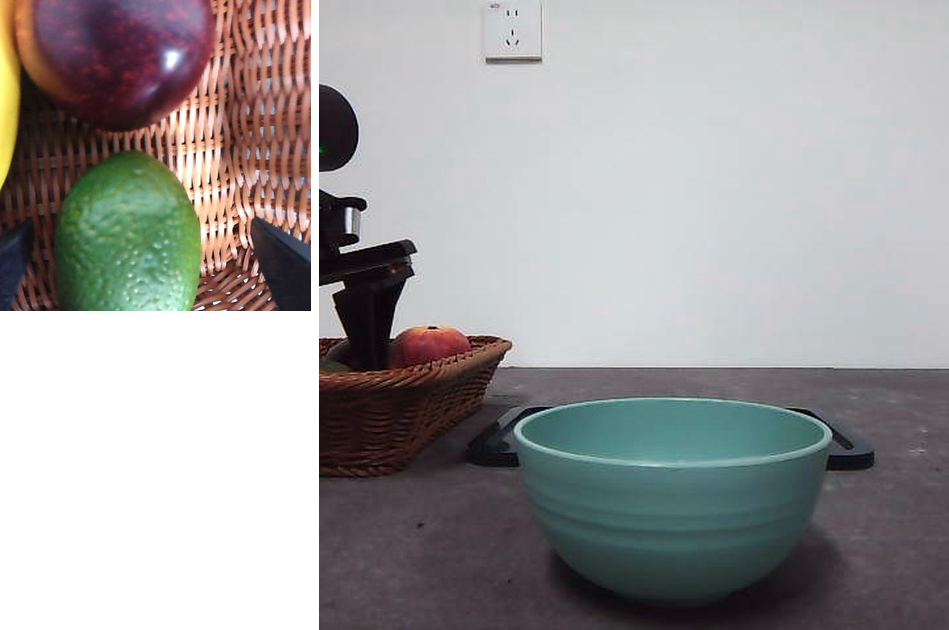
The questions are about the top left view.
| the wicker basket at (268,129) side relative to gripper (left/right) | Right. |
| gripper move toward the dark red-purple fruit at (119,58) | Left 1 centimetre, then up 7 centimetres, then back 2 centimetres. |
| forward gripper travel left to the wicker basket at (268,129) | 3 centimetres. |
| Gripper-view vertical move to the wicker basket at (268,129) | Up. |
